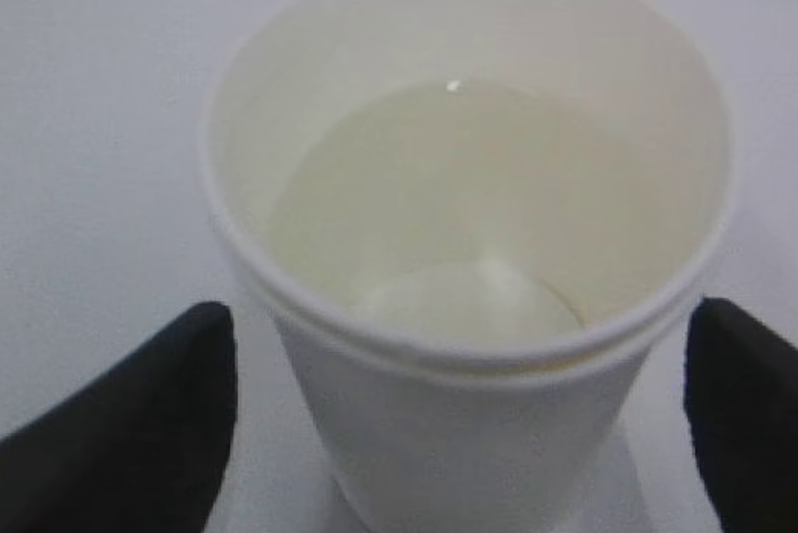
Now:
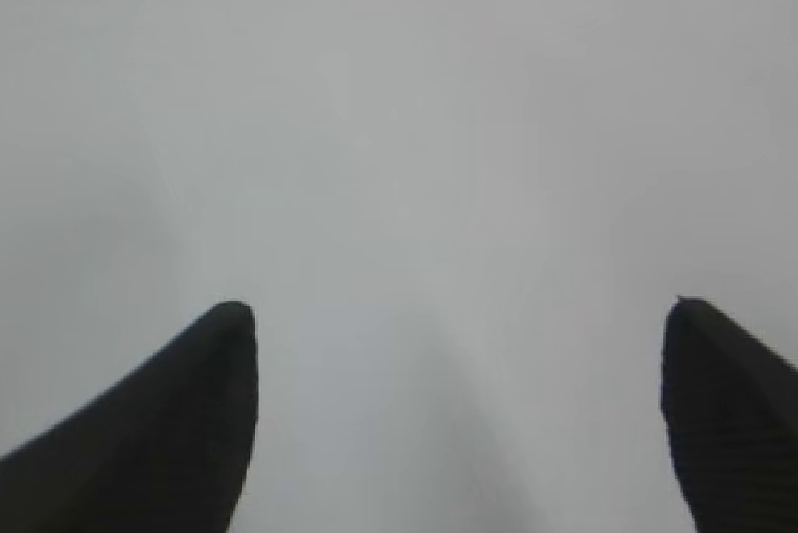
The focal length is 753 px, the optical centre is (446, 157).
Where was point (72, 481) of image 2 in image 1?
on the gripper
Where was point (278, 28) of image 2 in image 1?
out of view
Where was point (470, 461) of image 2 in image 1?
out of view
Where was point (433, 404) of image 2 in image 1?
out of view
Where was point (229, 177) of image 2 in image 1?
out of view
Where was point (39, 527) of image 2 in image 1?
on the gripper
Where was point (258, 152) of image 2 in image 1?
out of view
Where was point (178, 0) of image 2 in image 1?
out of view
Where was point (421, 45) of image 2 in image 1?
out of view
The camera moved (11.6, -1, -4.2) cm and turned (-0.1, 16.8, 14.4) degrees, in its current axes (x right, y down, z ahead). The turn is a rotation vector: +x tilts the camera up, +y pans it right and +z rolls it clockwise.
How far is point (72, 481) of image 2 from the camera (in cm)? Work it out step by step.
In image 1: it moves with the camera, so can't triangulate
Depth ≈ 6.9 cm
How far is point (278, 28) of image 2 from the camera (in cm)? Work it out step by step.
In image 1: out of view, so can't triangulate
Depth ≈ 33.1 cm
